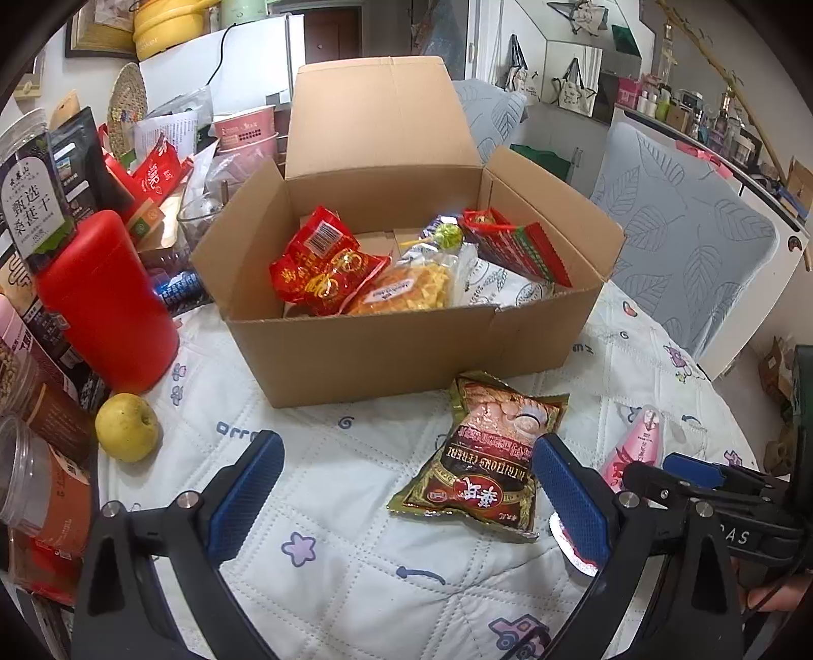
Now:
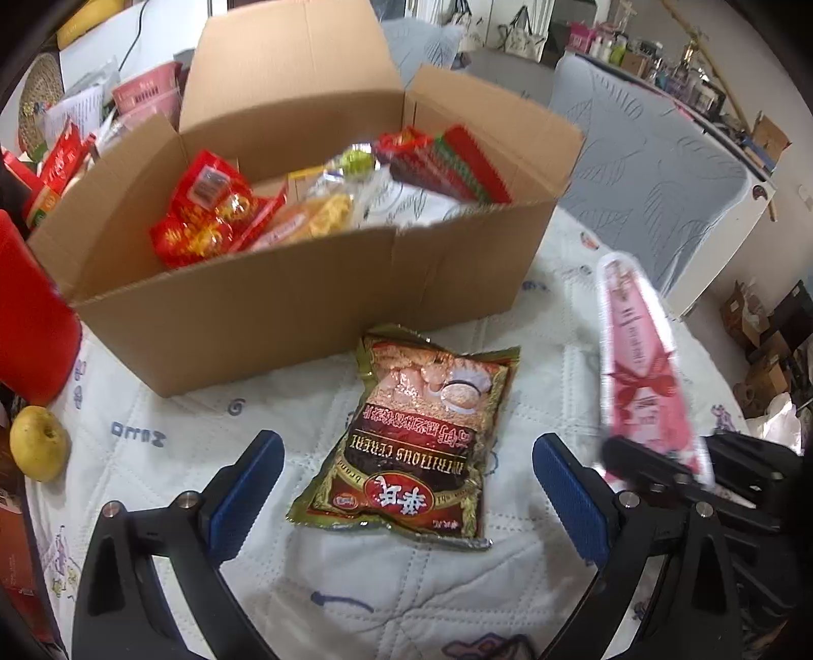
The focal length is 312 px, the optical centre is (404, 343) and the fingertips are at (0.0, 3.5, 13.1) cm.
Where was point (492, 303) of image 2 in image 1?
[550, 360]
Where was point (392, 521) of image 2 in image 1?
[468, 513]
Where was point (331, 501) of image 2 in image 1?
[425, 496]
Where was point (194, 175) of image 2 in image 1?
[312, 227]
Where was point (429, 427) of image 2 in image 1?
[505, 444]
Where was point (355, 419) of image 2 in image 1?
[449, 437]
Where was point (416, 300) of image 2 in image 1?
[497, 355]
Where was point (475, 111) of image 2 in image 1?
[544, 201]
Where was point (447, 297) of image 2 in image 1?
[519, 354]
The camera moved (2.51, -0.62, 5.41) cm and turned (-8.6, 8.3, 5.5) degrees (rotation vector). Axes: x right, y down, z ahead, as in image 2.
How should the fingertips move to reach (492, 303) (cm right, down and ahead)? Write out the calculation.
In image 1: (550, 360)
Lens distortion: small
With the camera's turn undone = (550, 360) rotated by (8.6, -8.3, -5.5) degrees = (497, 302)
Shift in x = 497 - 492 = 5 px, too small to triangulate
Estimated depth ≈ 17.8 cm
Right of the camera = (x - centre x) · depth / focal length = (492 - 404) · 17.8 / 312 = 5.0 cm
Down from the camera = (y - centre y) · depth / focal length = (303 - 343) · 17.8 / 312 = -2.3 cm
Offset = (right, down, depth) - fingertips = (5.0, -2.3, 17.8) - (0.0, 3.5, 13.1) = (5.0, -5.8, 4.7) cm
Is that point where the fingertips would close? no
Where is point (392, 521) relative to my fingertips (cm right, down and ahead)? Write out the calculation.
In image 1: (468, 513)
Lens distortion: noticeable, but triangulation still works here
With the camera's turn undone = (468, 513) rotated by (8.6, -8.3, -5.5) degrees = (432, 450)
Shift in y = 450 - 521 = -71 px
Pixels from centre = 450 - 343 = 107 px
Depth = (focal length · move down - pixels from centre · move ahead) / shift = (312 · (-0.62) - 107 · 5.41) / (-71) = (-193.44 - 578.87) / (-71) = -772.31 / (-71) = 10.9 cm
Right of the camera ≈ -0.5 cm
Down from the camera ≈ 7.0 cm
Offset = (right, down, depth) - fingertips = (-0.5, 7.0, 10.9) - (0.0, 3.5, 13.1) = (-0.5, 3.5, -2.2) cm
Is that point where the fingertips would close? no
